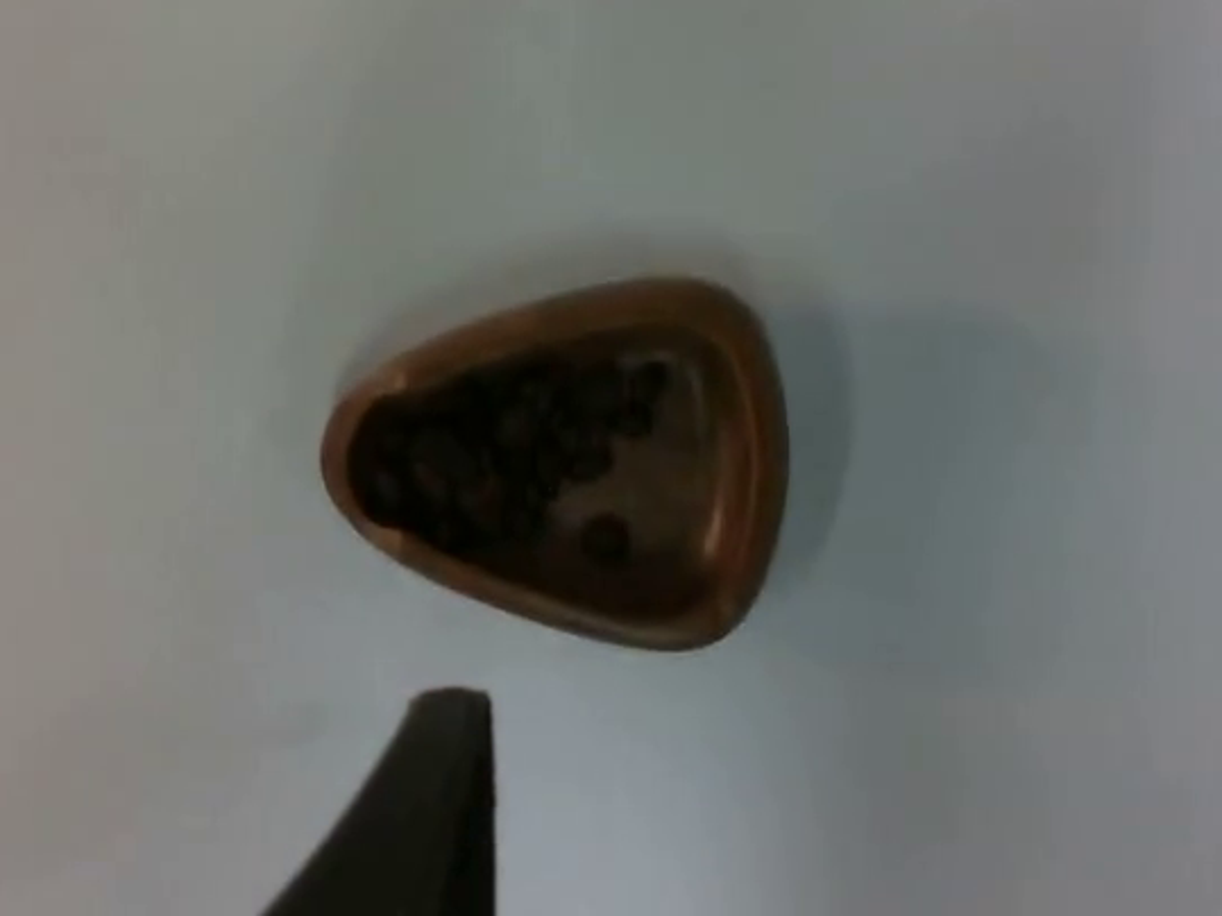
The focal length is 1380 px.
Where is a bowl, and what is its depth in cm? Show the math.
Location: (694, 490)
Endpoints: (353, 385), (784, 493)
Apparent span = sqrt((784 - 353)^2 + (493 - 385)^2) = 444 px
Actual span ≈ 9.2 cm
Depth = focal length * actual span / apparent span = 1380 * 9.2 / 444 = 28.6 cm
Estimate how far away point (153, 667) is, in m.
0.305
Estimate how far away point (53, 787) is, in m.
0.306
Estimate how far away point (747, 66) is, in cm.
30.1
